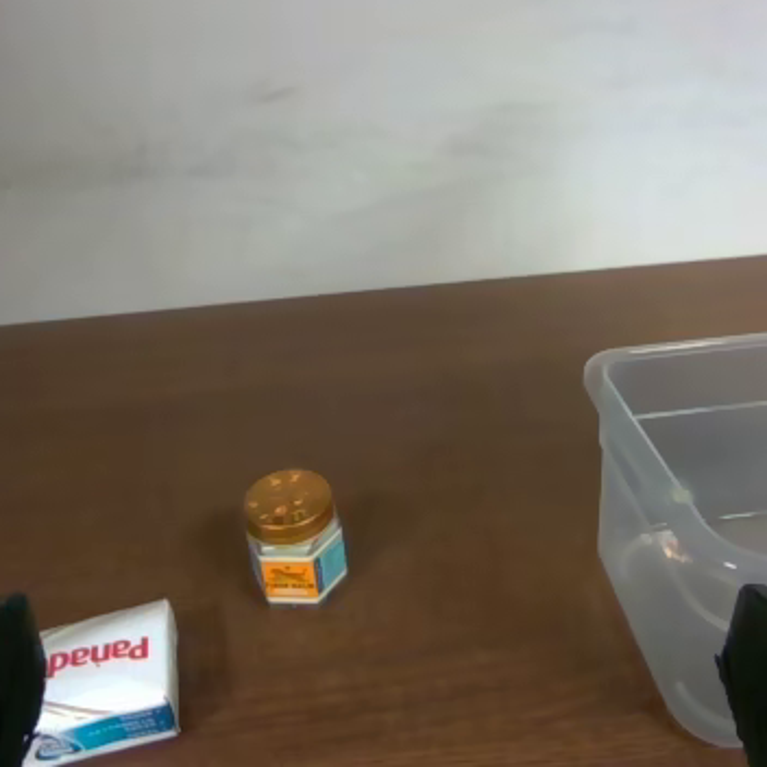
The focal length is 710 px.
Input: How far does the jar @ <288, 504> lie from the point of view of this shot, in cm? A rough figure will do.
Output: 30 centimeters
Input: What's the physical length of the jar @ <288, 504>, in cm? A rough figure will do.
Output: 6 centimeters
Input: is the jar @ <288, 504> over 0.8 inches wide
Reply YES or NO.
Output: YES
